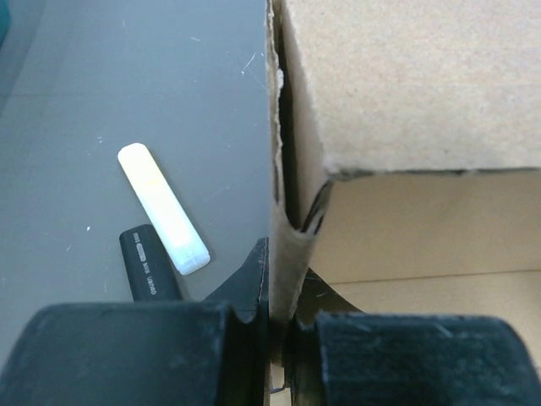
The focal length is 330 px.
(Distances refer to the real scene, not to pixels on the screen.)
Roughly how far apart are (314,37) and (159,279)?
18.2cm

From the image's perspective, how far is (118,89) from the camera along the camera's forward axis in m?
0.316

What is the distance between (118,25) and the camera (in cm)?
37.3

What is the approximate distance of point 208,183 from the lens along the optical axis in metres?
0.264

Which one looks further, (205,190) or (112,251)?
(205,190)

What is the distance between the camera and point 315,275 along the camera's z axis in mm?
98

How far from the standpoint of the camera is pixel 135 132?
0.288 metres

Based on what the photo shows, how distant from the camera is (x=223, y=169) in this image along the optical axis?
27.3 centimetres

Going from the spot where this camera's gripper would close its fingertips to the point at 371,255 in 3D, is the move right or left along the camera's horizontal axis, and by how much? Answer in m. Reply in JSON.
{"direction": "right", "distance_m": 0.056}

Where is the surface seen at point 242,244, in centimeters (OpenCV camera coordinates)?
(-2.3, 2.9, 23.9)

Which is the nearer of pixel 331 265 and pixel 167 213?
pixel 331 265

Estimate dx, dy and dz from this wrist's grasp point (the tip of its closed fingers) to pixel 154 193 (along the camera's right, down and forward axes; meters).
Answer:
(-0.089, -0.027, 0.091)

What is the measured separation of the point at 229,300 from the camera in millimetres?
80

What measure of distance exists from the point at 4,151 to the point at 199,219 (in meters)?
0.174

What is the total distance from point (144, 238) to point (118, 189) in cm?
5.8

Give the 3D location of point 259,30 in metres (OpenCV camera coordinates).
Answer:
(-0.018, -0.205, 0.387)

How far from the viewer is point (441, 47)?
0.064 m

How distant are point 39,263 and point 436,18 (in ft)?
0.845

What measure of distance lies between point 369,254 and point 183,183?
0.153m

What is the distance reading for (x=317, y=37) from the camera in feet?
0.209

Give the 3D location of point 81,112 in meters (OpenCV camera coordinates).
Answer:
(-0.175, -0.083, 0.297)

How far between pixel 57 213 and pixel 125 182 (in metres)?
0.052

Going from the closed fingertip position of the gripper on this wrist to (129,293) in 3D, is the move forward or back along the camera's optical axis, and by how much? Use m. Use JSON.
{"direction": "forward", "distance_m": 0.065}

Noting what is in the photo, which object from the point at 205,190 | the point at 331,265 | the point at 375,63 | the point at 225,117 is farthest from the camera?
the point at 225,117

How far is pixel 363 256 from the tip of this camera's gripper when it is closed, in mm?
71

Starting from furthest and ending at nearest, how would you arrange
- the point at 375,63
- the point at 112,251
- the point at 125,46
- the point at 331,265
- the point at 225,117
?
1. the point at 125,46
2. the point at 225,117
3. the point at 112,251
4. the point at 331,265
5. the point at 375,63

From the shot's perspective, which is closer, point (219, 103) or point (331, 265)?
point (331, 265)
